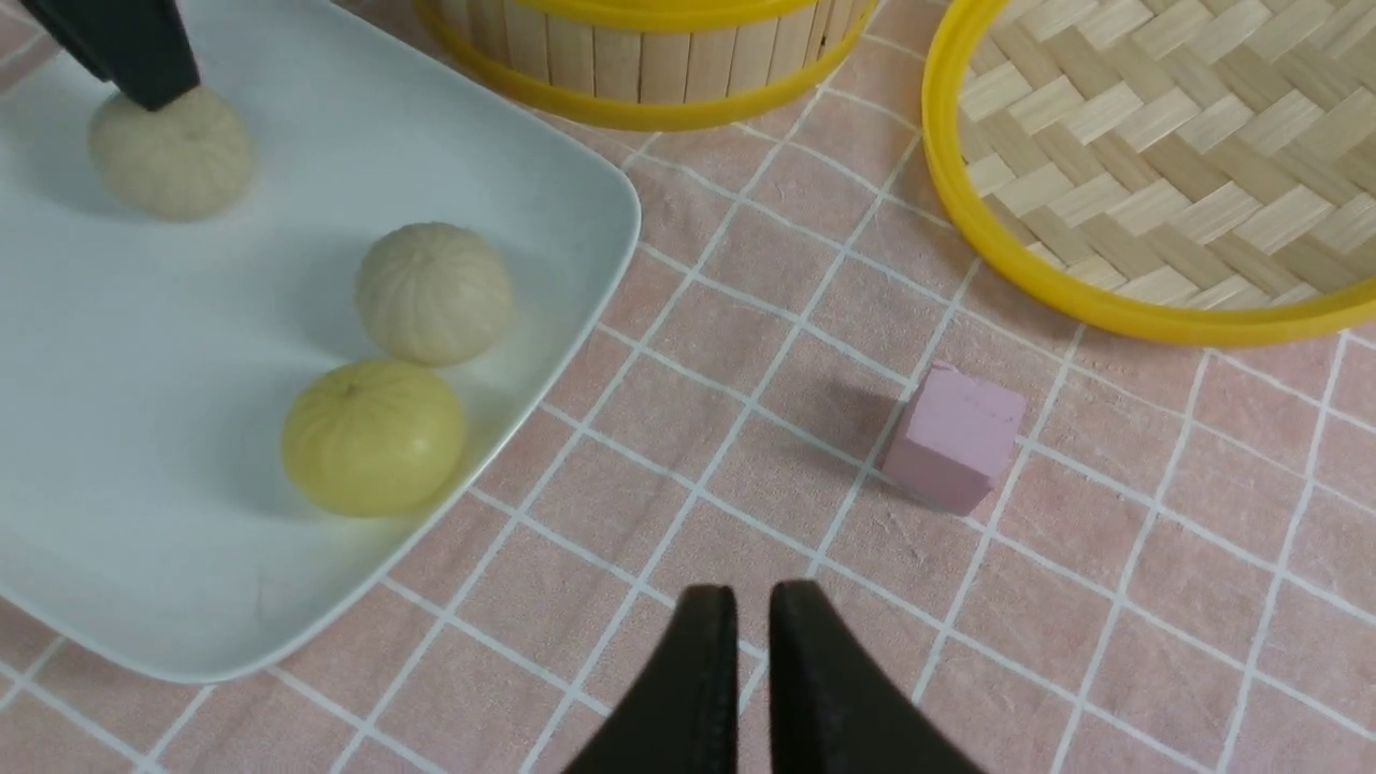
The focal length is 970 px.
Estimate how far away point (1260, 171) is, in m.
0.39
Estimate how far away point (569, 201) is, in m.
0.37
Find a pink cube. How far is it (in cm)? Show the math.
Location: (952, 442)
Edges: (928, 503), (980, 379)
Apparent size = √((980 − 928)² + (503 − 379)²) = 134 px
Actual size ≈ 4.7 cm
Depth = focal length × actual size / apparent size = 970 × 4.7 / 134 = 34.0 cm
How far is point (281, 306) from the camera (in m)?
0.35
